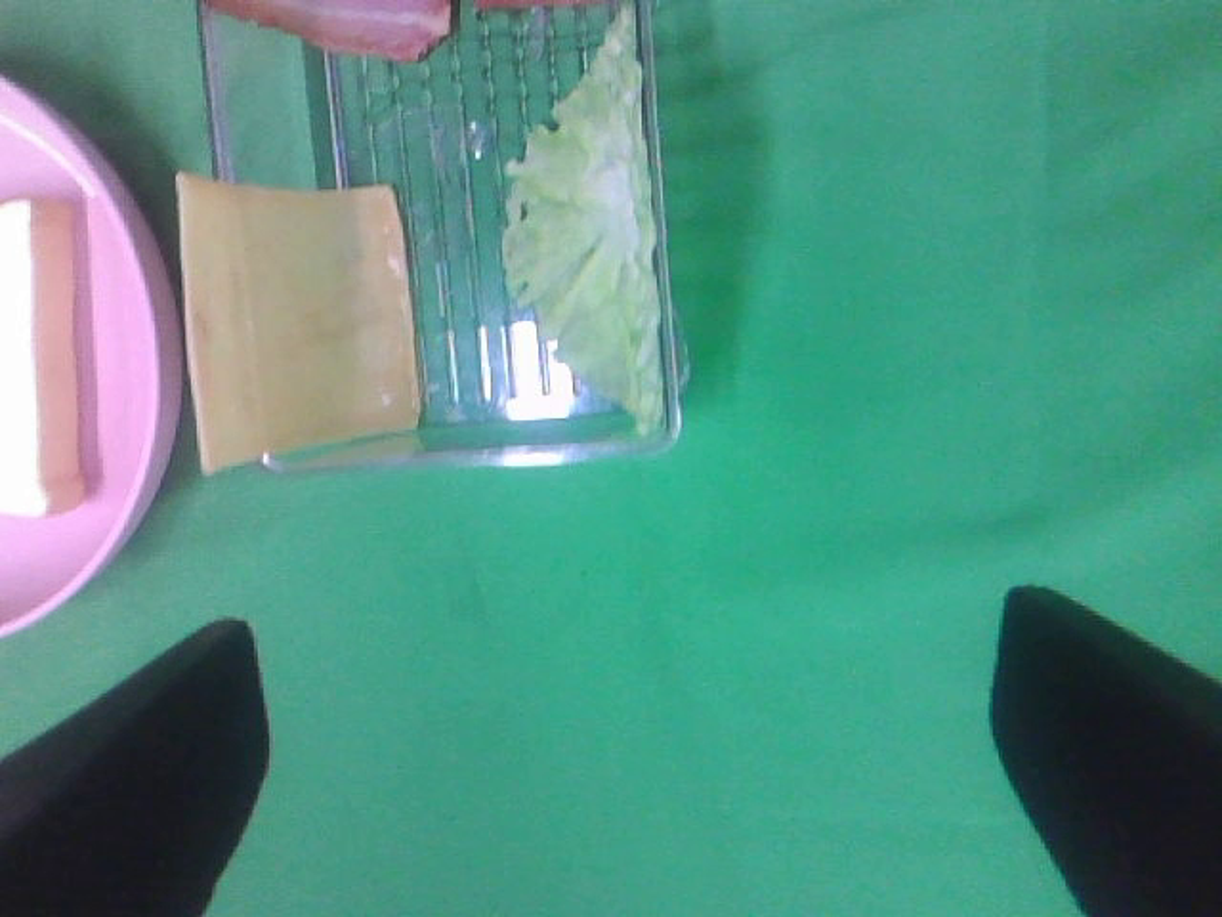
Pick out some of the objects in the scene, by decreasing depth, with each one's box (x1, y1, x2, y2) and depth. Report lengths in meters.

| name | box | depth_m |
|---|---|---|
| pink plate | [0, 78, 183, 636] | 0.343 |
| clear plastic tray | [200, 0, 685, 470] | 0.317 |
| green lettuce leaf | [502, 4, 664, 432] | 0.305 |
| yellow cheese slice | [178, 174, 420, 474] | 0.301 |

